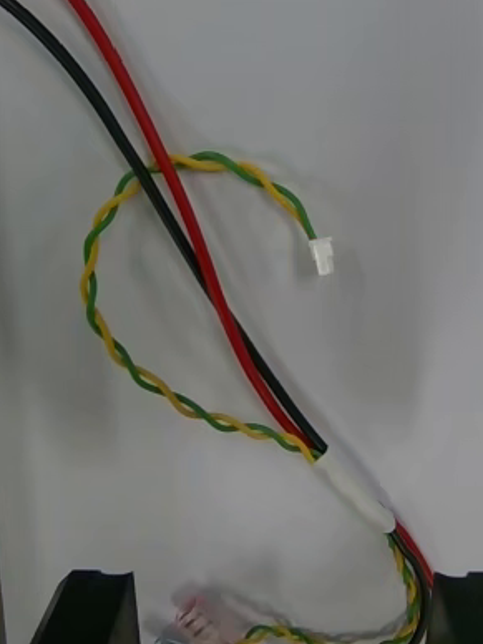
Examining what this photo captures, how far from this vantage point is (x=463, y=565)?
13.7 cm

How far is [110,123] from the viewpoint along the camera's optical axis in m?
0.10

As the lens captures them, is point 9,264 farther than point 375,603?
No

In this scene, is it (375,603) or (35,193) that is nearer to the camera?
(35,193)

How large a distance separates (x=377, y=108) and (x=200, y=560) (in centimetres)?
9.4

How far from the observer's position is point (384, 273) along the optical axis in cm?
10.8

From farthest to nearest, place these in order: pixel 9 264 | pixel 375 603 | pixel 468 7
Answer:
pixel 375 603, pixel 9 264, pixel 468 7

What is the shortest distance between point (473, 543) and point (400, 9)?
0.338ft

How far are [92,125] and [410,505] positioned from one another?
0.301 ft

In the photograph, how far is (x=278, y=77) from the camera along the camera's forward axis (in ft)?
0.31

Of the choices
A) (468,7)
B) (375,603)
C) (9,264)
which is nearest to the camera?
(468,7)

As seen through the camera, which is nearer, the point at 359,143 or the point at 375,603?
the point at 359,143

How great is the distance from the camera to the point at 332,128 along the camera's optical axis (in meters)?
0.10

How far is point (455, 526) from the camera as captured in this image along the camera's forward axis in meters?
0.13

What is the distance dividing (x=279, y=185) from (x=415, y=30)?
3.0 cm

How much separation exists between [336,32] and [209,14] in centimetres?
1.8

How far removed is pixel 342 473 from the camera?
126 mm

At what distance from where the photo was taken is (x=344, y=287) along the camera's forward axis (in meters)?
0.11

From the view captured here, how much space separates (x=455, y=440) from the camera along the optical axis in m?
0.12

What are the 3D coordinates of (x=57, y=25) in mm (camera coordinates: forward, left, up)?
(93, 26, 43)

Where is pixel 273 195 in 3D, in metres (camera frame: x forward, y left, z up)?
(0.102, -0.005, 0.020)

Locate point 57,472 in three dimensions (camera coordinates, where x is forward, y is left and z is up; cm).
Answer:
(12.8, 3.4, -2.8)

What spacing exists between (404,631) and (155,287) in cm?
9.5
